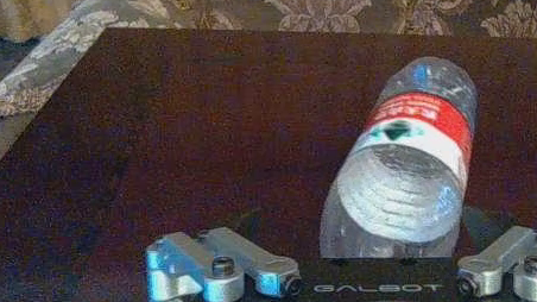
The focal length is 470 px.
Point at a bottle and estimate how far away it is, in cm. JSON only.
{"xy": [403, 163], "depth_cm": 23.1}
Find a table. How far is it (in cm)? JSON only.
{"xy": [136, 139], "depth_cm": 32.2}
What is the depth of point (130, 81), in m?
0.39
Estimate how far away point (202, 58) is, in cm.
42.9
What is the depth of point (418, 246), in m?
0.22
